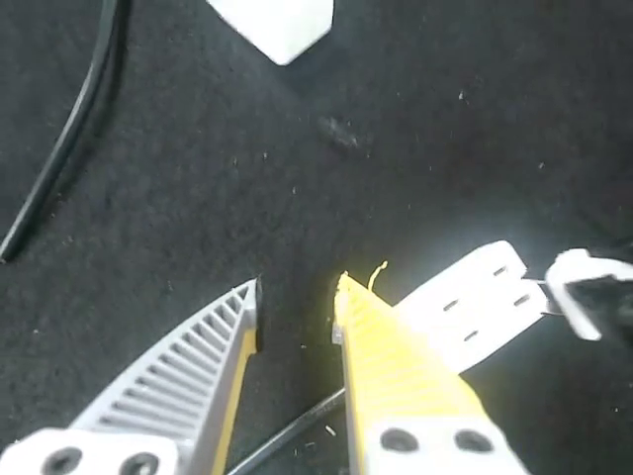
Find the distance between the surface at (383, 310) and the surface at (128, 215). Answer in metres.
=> 0.106 metres
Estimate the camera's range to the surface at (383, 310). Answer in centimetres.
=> 10.8 centimetres
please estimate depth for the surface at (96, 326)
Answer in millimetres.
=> 156 millimetres
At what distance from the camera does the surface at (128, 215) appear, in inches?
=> 6.6 inches
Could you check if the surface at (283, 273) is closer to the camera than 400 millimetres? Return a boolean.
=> true
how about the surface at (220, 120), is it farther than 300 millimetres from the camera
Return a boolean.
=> false
